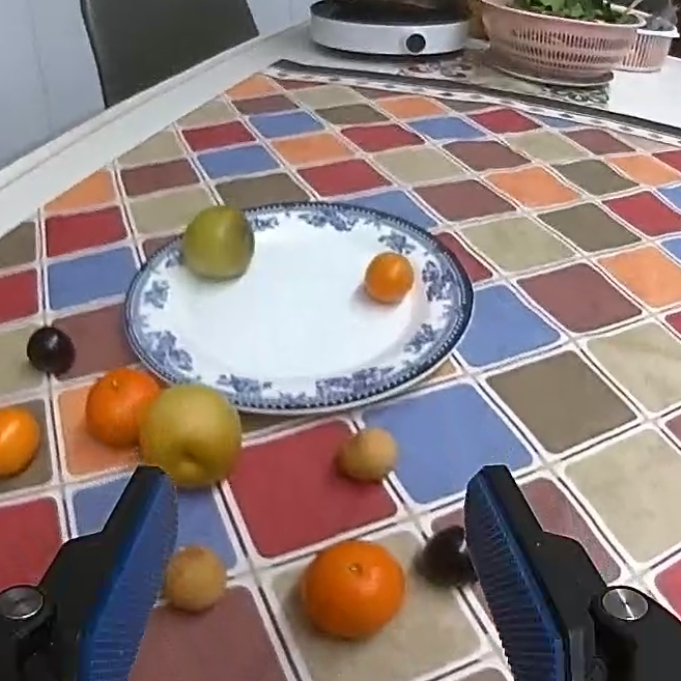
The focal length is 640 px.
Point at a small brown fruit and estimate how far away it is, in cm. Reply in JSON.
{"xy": [193, 583], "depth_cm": 23.0}
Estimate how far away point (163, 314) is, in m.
0.387
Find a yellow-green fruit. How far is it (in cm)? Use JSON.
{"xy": [216, 246], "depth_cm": 40.5}
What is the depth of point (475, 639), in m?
0.228
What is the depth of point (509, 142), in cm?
62.7
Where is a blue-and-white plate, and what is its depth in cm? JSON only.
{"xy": [290, 335], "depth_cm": 38.2}
